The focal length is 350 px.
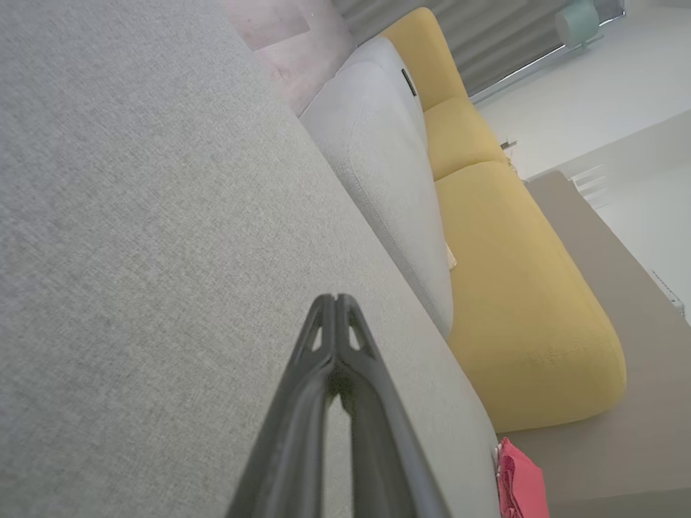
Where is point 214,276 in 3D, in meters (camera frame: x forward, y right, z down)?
(0.188, -0.071, 0.010)

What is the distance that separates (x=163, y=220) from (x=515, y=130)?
271.2 centimetres

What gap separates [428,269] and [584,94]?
7.475 ft

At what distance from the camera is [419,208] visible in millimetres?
859

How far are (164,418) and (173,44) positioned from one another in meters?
0.239

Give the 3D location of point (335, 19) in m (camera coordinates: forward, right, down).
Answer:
(2.942, -0.082, -1.981)

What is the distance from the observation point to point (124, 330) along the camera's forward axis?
14.0cm

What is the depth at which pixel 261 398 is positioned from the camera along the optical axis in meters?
0.187

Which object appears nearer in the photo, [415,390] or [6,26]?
[6,26]

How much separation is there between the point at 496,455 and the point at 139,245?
2.088ft

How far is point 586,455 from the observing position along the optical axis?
2.765 ft

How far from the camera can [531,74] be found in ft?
10.155

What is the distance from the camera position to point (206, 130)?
22.8 cm

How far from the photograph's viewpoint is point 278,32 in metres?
1.575

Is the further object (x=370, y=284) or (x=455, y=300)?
(x=455, y=300)

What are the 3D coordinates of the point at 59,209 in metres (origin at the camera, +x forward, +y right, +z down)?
(0.134, -0.114, -0.020)

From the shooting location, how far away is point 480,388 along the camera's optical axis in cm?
85.9

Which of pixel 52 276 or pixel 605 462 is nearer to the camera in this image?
pixel 52 276

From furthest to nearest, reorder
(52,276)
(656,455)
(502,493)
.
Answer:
(656,455) > (502,493) > (52,276)

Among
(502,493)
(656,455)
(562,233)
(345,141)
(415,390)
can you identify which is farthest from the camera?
(562,233)

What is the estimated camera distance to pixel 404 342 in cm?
37.9

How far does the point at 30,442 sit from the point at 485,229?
1276 millimetres

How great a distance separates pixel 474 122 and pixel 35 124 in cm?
224.8
